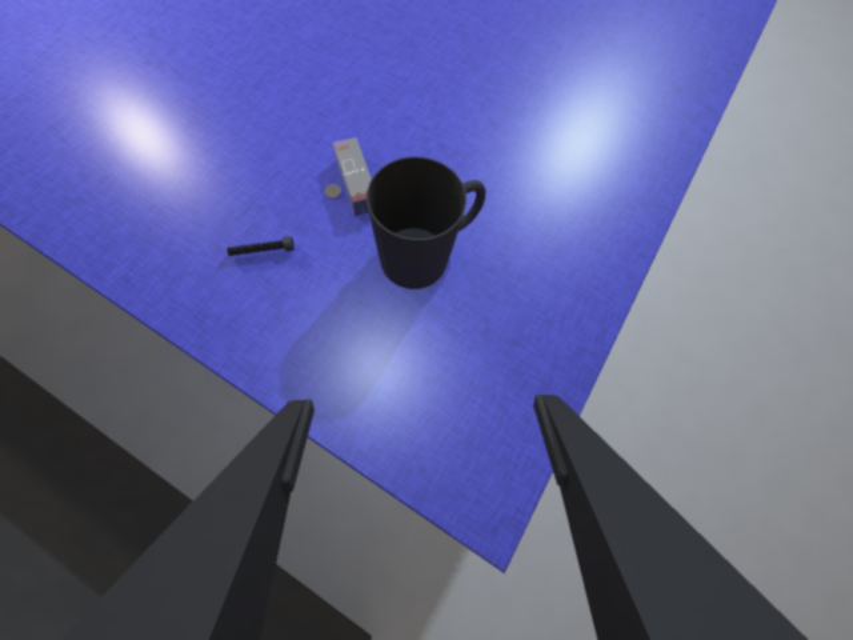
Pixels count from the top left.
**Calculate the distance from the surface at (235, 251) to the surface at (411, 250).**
196 mm

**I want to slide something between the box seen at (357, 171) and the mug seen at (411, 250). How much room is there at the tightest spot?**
33 mm

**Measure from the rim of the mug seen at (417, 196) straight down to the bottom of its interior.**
101 mm

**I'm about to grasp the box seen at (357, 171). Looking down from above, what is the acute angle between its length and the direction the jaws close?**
72 degrees

